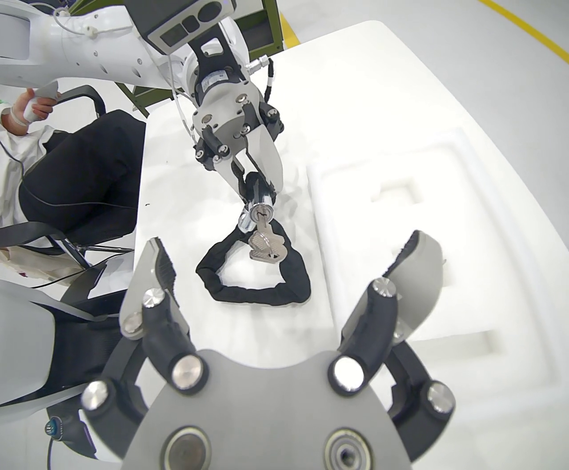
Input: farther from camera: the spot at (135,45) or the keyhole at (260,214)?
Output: The spot at (135,45)
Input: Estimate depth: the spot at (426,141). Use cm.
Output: 26.3cm
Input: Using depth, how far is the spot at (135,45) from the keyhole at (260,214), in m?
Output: 0.296m
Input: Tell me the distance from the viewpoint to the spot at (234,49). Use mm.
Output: 241mm
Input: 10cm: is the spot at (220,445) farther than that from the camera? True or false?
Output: False
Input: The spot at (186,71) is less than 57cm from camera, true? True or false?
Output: True
